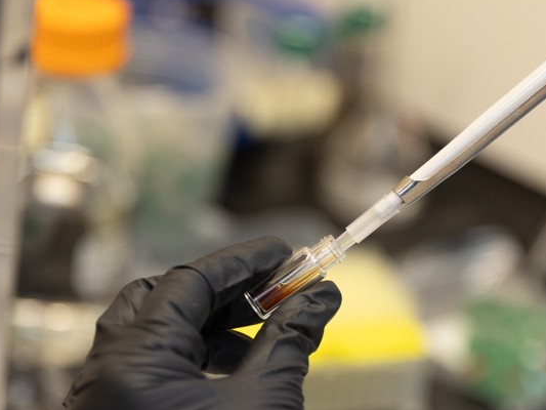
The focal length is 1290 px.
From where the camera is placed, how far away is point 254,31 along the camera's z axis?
166cm

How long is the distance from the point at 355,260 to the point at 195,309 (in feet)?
2.70

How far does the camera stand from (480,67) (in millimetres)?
1559

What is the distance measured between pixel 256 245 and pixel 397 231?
3.26 ft

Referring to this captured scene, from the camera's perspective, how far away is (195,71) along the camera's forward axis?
148 cm

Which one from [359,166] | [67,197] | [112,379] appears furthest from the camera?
[359,166]

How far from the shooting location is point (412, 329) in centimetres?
116

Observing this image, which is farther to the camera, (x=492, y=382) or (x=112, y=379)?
(x=492, y=382)

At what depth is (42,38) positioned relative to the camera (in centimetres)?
111

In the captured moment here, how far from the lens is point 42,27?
1.11 metres

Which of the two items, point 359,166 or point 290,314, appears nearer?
point 290,314

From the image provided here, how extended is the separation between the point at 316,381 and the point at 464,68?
1.96 feet

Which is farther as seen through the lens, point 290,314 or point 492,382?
point 492,382

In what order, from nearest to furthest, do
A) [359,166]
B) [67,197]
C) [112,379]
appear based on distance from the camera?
1. [112,379]
2. [67,197]
3. [359,166]

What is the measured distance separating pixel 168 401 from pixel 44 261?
802mm

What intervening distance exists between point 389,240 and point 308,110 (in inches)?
8.3

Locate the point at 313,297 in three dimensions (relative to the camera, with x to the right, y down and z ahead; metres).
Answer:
(0.02, 0.03, 0.48)

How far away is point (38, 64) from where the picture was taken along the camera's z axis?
3.70 ft

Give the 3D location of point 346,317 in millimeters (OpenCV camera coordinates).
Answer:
(67, 102, 1164)

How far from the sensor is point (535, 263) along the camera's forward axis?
4.63ft

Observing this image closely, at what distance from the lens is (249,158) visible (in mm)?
1574

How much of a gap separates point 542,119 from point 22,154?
3.54 feet

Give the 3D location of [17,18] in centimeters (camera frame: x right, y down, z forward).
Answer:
(-10, -7, 52)
